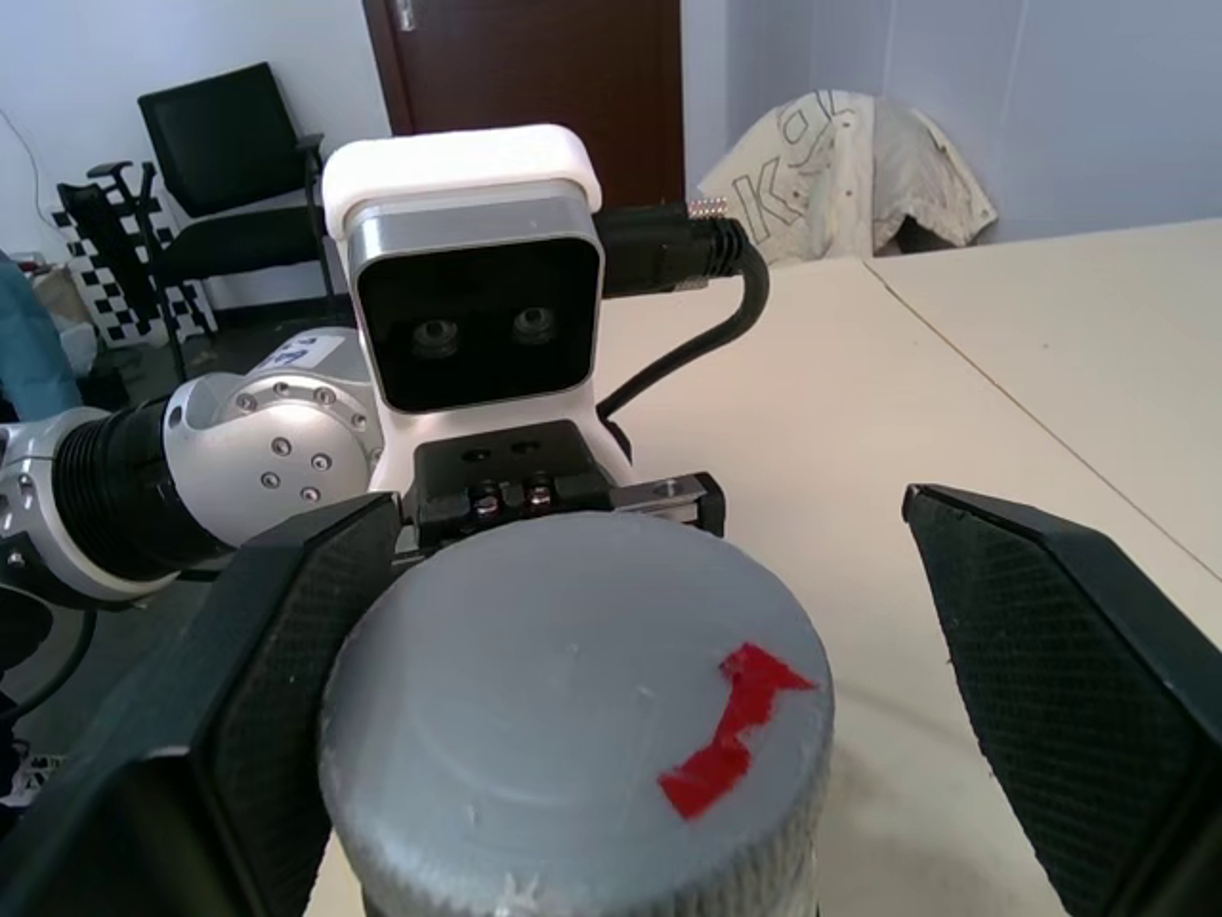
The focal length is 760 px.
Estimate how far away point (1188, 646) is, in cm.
6.1
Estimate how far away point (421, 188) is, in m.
0.122
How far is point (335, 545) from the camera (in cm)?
7.8
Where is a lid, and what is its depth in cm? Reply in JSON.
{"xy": [575, 717], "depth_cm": 6.6}
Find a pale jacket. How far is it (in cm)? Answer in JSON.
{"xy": [842, 174], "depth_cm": 119.0}
